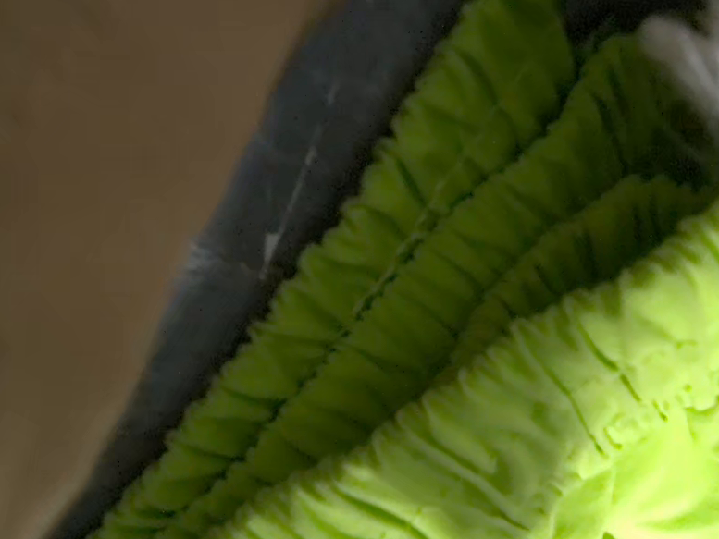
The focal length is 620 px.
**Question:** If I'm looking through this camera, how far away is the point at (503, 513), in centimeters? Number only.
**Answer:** 7.5

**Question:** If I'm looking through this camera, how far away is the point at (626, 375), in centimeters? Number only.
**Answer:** 6.9

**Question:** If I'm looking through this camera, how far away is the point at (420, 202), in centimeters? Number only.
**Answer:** 8.3

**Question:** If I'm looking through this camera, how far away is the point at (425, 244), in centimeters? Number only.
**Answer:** 8.2

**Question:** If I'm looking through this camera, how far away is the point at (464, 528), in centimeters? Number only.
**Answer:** 7.6

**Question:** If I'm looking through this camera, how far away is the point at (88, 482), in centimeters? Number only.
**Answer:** 8.0

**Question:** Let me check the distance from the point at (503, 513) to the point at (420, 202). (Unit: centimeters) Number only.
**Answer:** 3.9

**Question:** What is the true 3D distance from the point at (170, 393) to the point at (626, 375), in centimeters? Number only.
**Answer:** 5.7

